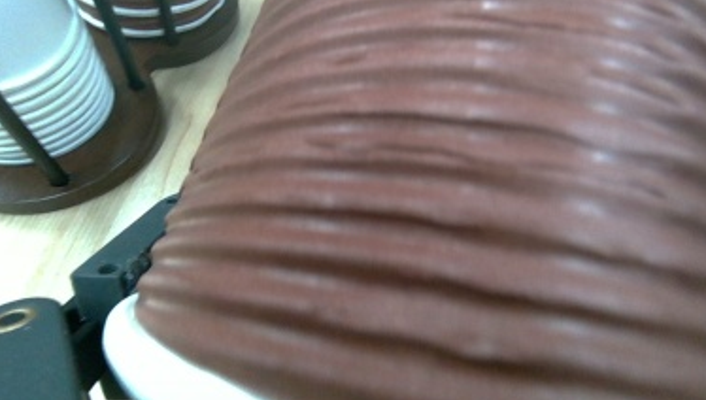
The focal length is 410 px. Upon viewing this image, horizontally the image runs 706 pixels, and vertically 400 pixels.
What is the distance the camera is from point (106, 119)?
208 millimetres

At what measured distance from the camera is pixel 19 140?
157 mm

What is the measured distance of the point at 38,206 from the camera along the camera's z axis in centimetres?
18.7

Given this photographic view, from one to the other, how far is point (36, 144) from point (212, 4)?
0.437ft

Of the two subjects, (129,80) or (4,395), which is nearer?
(4,395)

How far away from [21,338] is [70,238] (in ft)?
0.496

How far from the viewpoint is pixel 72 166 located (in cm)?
19.3

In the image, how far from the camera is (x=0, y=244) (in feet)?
0.599

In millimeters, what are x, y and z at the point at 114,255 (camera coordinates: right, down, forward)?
(-43, 10, 74)

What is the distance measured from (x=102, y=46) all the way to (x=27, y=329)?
0.710ft

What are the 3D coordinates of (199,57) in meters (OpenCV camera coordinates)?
(-0.095, -0.088, 0.253)

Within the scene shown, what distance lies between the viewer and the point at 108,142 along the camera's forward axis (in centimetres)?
20.3

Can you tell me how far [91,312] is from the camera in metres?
0.070

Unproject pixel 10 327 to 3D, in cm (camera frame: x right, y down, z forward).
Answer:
(-5.3, 2.0, 6.3)

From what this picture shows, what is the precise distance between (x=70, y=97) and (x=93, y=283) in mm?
148

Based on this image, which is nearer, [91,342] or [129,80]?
[91,342]

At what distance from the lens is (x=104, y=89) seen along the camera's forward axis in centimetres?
20.1

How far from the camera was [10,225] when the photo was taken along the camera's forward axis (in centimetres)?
18.7

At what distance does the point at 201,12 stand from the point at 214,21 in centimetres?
1.3

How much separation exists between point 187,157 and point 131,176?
2.9 cm
